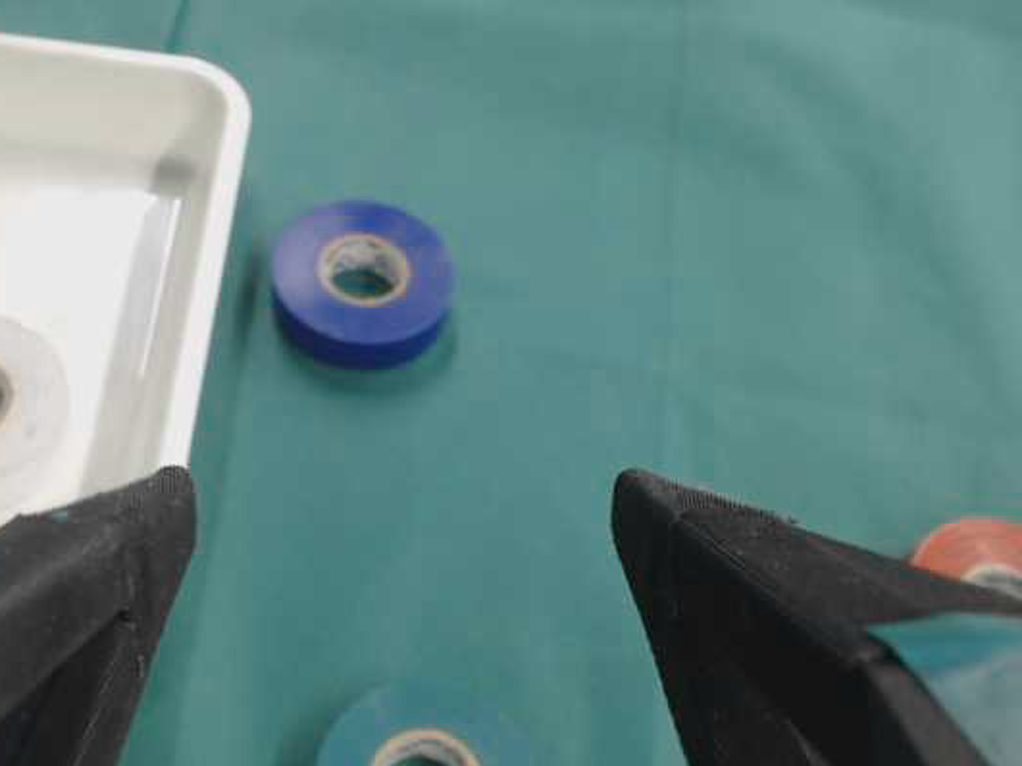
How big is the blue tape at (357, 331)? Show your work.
Physical size ≈ 7.2 cm
Edges: (274, 284), (451, 284)
Size in the image = 451 - 274 = 177 px
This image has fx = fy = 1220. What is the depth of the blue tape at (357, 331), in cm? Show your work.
Depth = focal length · physical size / size in the image = 1220 · 7.2 / 177 = 49.6 cm
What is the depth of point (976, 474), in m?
0.50
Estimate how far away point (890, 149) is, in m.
0.60
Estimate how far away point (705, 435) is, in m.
0.49
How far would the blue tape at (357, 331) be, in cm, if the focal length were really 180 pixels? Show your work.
Depth = focal length · physical size / size in the image = 180 · 7.2 / 177 = 7.3 cm
